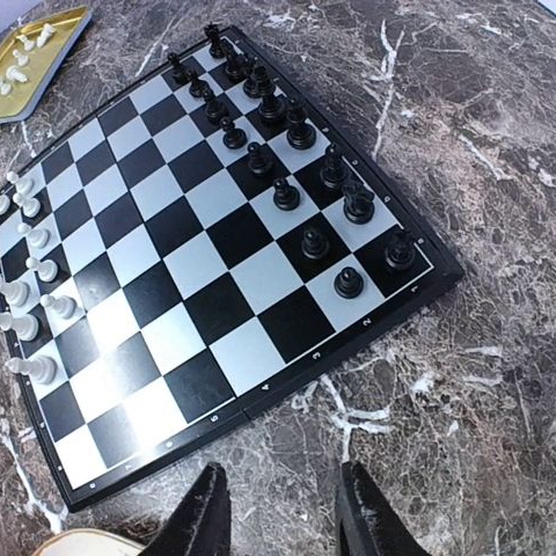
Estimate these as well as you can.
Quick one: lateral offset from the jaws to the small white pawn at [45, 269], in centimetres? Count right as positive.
-16.5
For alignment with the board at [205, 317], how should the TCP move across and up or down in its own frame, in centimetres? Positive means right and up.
(-4.4, -2.8)
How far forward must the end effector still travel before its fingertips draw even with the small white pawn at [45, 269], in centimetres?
16.1
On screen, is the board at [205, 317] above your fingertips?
yes
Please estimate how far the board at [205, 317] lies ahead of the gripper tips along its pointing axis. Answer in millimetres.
128
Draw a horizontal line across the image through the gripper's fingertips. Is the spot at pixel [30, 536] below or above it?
below
